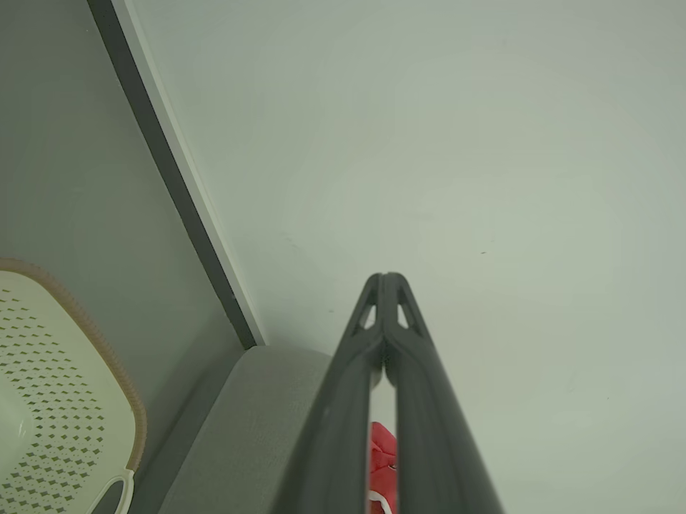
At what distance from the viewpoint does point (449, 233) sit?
634mm

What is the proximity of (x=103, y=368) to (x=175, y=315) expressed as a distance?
13.03 inches

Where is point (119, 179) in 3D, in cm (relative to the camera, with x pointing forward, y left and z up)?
(61.5, 37.0, 12.9)

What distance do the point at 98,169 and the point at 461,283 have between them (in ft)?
2.161

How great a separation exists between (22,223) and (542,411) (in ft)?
3.347

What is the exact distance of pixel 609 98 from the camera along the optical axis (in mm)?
478

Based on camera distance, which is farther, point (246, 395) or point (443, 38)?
point (246, 395)

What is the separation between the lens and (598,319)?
0.628 m

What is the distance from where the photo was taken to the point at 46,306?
34.2 centimetres

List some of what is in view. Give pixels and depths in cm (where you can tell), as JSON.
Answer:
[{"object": "clothing", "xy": [383, 456]}, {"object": "basket", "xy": [15, 400], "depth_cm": 41.4}]

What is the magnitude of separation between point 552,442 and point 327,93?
95.6 centimetres

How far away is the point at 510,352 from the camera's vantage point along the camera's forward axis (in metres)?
0.710

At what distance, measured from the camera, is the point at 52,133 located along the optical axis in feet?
1.667

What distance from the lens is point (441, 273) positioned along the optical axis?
67.5cm

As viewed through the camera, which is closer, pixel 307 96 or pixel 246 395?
pixel 307 96

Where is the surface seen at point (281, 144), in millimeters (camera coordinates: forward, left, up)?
(604, 101, 190)

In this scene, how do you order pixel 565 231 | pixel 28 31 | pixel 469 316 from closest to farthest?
pixel 28 31 < pixel 565 231 < pixel 469 316

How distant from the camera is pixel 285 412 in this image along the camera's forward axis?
626 mm
